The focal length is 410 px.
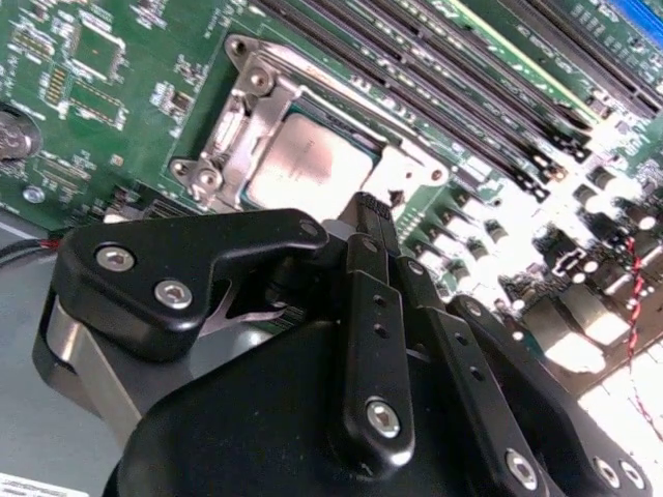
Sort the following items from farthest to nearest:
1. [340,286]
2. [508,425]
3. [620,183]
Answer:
[620,183], [340,286], [508,425]

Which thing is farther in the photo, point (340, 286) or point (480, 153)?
point (480, 153)

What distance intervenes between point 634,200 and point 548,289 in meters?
0.056

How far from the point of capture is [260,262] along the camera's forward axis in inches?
4.00

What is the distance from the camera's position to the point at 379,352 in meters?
0.078

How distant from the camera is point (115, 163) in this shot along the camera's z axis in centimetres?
17.5

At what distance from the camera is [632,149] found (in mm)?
172

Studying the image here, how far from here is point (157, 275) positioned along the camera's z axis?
7.5cm

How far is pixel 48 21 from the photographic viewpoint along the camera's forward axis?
148 millimetres

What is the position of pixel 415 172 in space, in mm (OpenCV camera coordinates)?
(35, -31, 170)

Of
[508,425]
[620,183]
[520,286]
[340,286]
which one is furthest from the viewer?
[520,286]

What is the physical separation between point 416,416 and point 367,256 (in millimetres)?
50

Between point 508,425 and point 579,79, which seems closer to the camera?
point 508,425

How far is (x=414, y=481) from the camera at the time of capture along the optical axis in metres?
0.064

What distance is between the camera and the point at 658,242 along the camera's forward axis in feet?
0.592

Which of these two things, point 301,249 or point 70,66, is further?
point 70,66

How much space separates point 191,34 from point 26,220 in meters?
0.120

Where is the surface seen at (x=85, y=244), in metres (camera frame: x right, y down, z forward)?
(-0.044, 0.000, 0.074)

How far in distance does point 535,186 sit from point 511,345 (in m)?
0.081

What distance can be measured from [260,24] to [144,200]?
0.085m

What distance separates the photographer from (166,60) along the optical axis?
154mm

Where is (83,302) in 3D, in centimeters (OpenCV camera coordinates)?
(-4.2, 1.0, 7.0)

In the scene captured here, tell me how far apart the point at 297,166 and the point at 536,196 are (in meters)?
0.097
